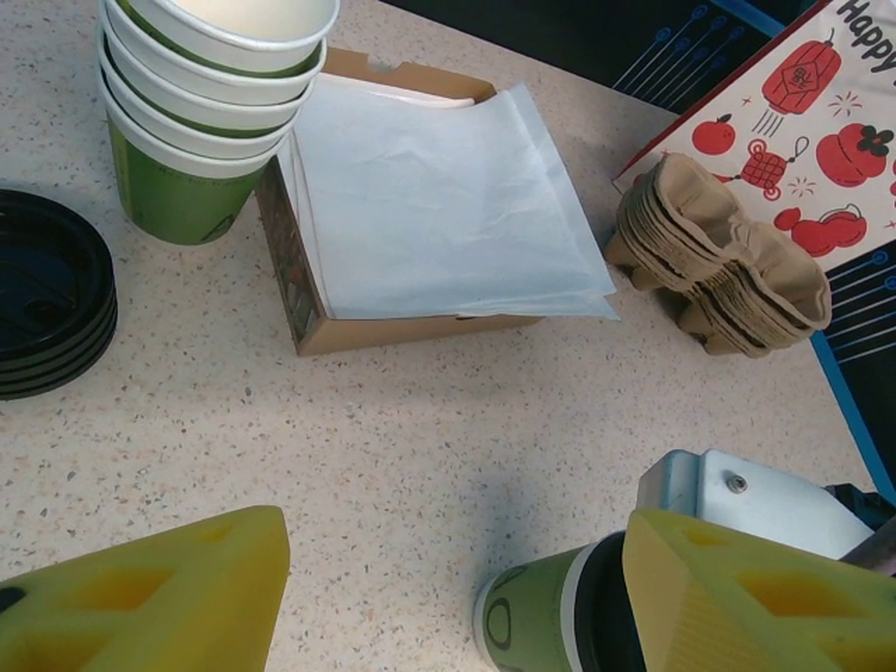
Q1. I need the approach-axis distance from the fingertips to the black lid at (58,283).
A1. around 17.3 cm

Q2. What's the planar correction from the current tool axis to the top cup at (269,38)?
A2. left 7.7 cm, then up 8.0 cm

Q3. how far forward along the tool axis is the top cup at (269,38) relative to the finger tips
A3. around 18.2 cm

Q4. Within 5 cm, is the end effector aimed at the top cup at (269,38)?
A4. no

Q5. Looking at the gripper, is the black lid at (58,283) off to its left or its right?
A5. left

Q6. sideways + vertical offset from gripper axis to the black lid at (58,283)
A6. left 19.3 cm, then down 2.3 cm

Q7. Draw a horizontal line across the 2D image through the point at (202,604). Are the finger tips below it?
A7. no

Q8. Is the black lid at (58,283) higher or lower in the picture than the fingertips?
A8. higher

